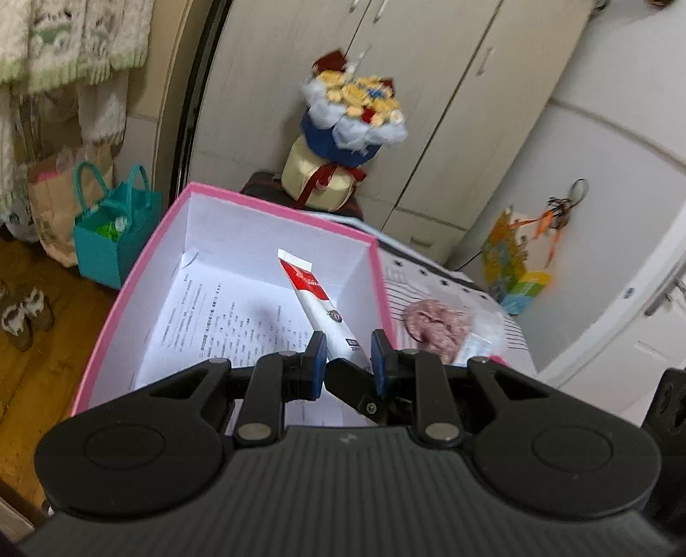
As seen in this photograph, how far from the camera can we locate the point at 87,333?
774mm

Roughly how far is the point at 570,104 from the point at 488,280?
0.706 metres

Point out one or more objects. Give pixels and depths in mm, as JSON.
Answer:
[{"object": "paper", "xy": [223, 317], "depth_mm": 319}, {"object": "open box", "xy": [275, 210], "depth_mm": 314}, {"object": "scrunchie", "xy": [433, 326], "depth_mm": 406}]

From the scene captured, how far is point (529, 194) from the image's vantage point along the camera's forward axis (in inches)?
37.42

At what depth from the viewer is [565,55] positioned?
0.739m

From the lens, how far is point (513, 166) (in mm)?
1056

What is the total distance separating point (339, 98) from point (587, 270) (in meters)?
0.746

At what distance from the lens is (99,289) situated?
909 millimetres

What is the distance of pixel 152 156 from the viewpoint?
956 mm

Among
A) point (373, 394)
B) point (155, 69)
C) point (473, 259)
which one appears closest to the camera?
point (373, 394)

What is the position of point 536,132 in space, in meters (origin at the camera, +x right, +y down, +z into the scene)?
(0.709, -0.490, 0.962)

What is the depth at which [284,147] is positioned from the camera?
2.998 feet

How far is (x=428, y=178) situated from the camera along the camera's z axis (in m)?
1.048

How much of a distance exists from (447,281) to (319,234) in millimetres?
355

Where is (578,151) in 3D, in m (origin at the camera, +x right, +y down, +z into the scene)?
(0.731, -0.354, 0.763)

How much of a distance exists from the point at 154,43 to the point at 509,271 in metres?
1.291

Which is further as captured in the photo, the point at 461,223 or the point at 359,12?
the point at 461,223

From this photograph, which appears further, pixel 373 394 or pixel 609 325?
pixel 609 325
